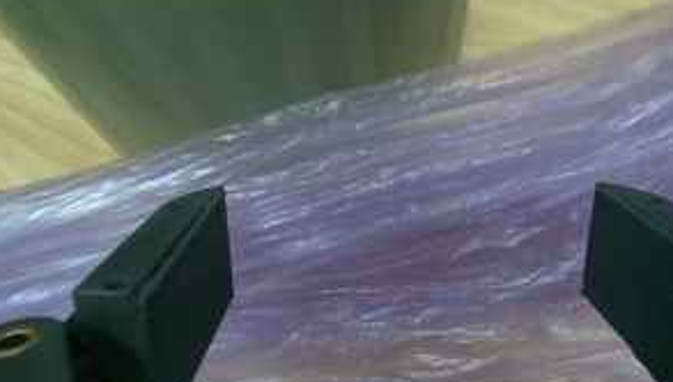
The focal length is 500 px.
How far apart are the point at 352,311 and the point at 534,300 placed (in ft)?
0.17

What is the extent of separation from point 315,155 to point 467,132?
0.05 metres

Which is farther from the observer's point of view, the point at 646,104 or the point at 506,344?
the point at 646,104

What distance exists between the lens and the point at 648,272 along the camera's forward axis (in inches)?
3.03

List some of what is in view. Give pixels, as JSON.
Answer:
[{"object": "bin", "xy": [223, 3]}]

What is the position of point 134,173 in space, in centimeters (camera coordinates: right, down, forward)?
(-7.1, -0.6, 17.9)

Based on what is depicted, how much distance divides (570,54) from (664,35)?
1.56 inches

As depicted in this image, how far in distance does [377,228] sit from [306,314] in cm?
3.4

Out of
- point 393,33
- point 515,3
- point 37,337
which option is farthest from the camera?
point 515,3

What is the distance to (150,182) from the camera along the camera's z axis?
0.580ft

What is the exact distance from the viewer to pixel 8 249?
0.17 metres

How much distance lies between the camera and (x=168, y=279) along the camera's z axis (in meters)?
0.07

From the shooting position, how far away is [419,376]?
13.0 cm

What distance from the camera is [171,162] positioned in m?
0.18

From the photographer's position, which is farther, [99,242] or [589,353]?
[99,242]

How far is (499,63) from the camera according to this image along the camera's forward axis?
193 mm

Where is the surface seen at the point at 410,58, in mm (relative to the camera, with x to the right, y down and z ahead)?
(25, -45, 166)

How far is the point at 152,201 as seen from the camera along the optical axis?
17.4cm
